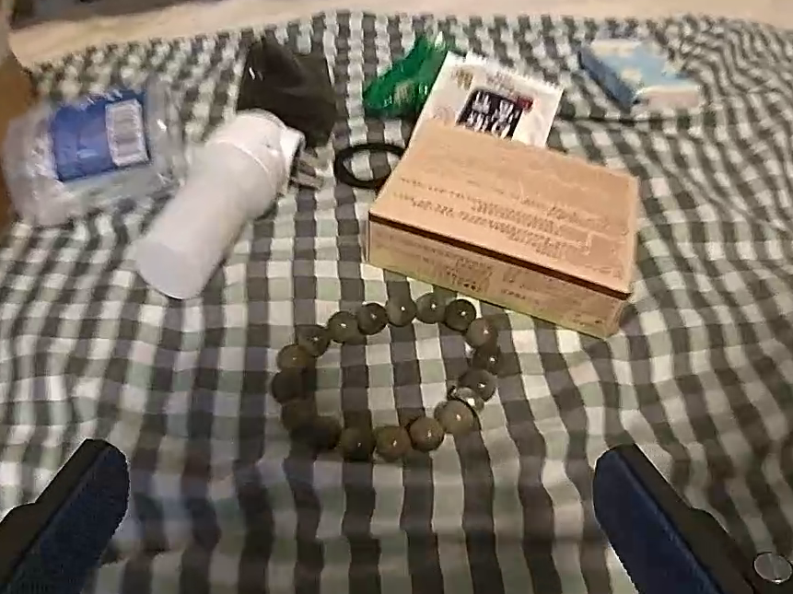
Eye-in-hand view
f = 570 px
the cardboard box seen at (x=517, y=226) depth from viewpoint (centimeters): 21
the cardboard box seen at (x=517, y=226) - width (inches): 4
